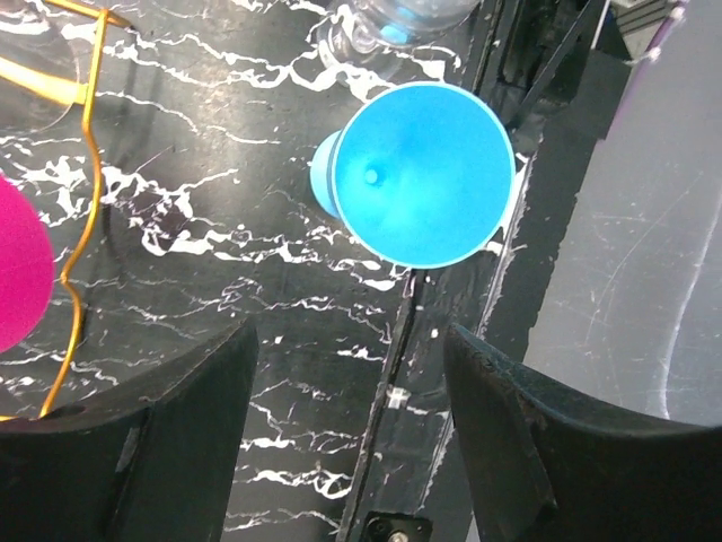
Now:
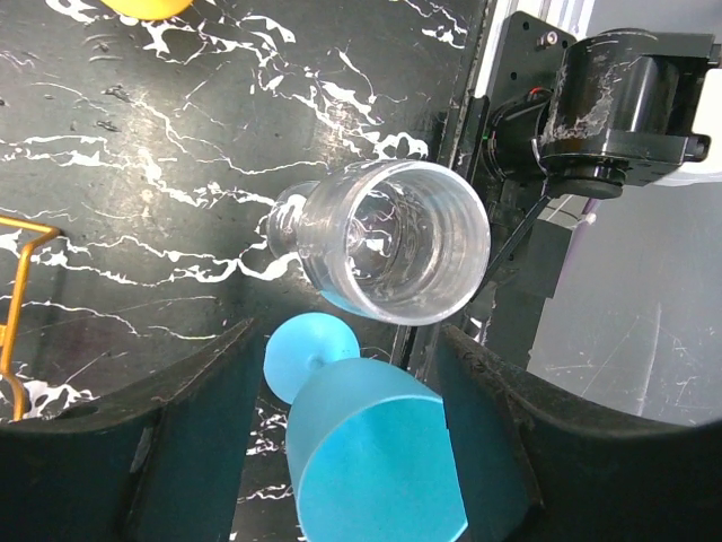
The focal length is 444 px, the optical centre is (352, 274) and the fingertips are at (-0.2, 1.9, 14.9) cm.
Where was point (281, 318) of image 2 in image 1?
[327, 131]
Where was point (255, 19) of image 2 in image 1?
out of view
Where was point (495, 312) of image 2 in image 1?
[542, 147]
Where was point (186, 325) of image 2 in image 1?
[241, 128]
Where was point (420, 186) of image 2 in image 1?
out of view
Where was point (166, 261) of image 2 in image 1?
[223, 63]
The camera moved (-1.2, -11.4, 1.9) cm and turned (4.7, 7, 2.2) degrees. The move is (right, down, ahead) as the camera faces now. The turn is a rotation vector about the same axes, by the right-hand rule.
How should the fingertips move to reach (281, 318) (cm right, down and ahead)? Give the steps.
In image 1: (327, 131)
Lens distortion: small
Corrected for the turn = (327, 131) rotated by (-4.7, -7, -2.2) degrees = (268, 171)
Disparity in y = 171 − 318 = -147 px
Pixels from centre = 171 − 274 = -103 px
Depth = (focal length × move down − pixels from centre × move ahead) / disparity = (444 × (-11.4) − (-103) × 1.9) / (-147) = (-5061.6 − (-195.7)) / (-147) = -4865.9 / (-147) = 33.1 cm
Right of the camera = (x − centre x) × depth / focal length = (281 − 352) × 33.1 / 444 = -5.3 cm
Down from the camera = (y − centre y) × depth / focal length = (318 − 274) × 33.1 / 444 = 3.3 cm
Offset = (right, down, depth) − fingertips = (-5.3, 3.3, 33.1) − (-0.2, 1.9, 14.9) = (-5.1, 1.4, 18.2) cm
Is that point where the fingertips would close? no
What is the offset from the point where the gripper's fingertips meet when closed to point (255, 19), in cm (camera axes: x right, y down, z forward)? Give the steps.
In image 1: out of view, so can't triangulate
Depth ≈ 29.3 cm
Right of the camera ≈ -6.5 cm
Down from the camera ≈ -17.0 cm
Offset = (right, down, depth) − fingertips = (-6.5, -17.0, 29.3) − (-0.2, 1.9, 14.9) = (-6.3, -18.9, 14.4) cm
Is that point where the fingertips would close? no
